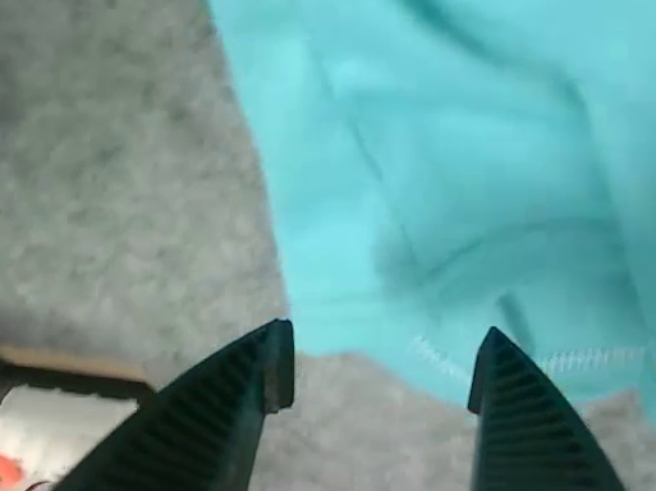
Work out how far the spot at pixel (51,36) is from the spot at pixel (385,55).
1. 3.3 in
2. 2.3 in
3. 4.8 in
1.
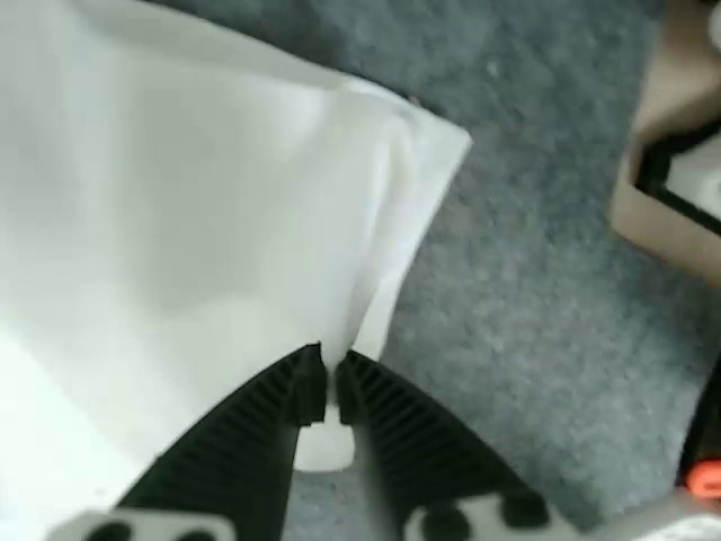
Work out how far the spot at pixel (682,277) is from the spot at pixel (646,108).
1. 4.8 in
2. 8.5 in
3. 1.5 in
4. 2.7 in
4.
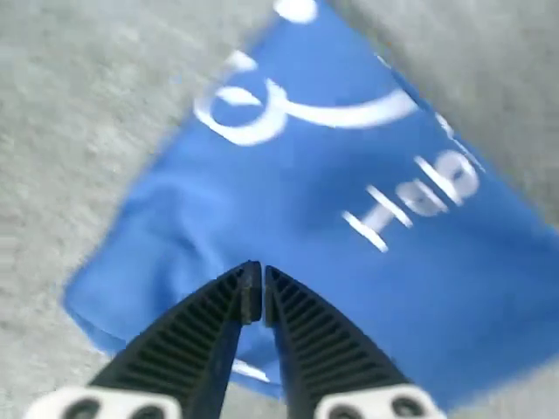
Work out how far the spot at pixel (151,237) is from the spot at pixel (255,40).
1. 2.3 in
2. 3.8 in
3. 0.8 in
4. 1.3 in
2.
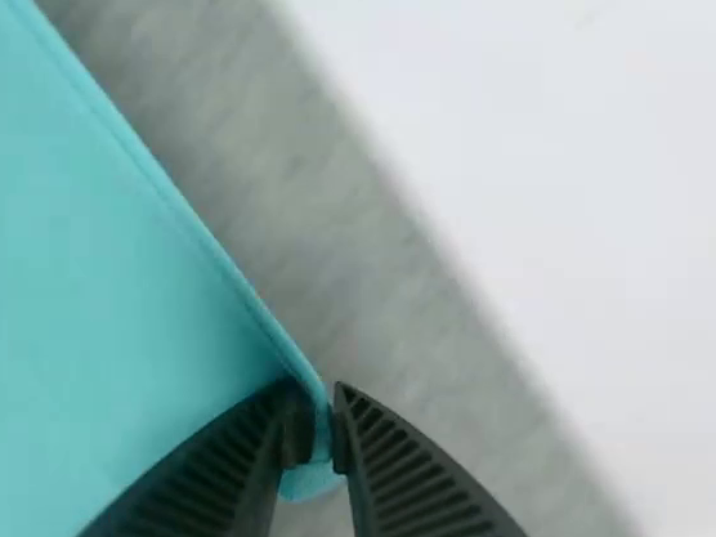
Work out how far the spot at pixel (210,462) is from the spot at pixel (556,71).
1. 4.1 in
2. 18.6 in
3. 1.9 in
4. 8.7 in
4.
